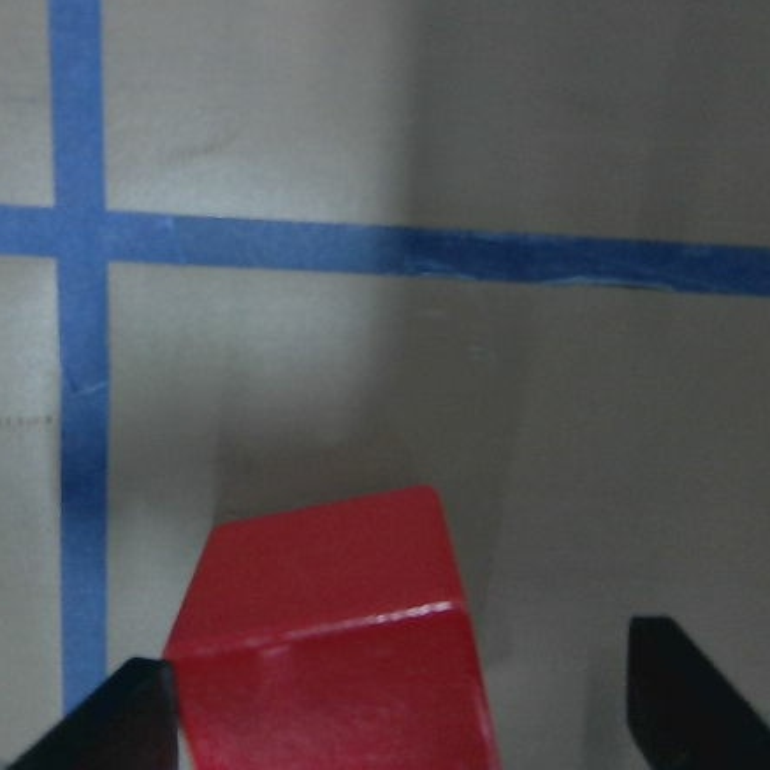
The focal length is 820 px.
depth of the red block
Maybe 12.8 cm.

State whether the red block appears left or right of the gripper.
left

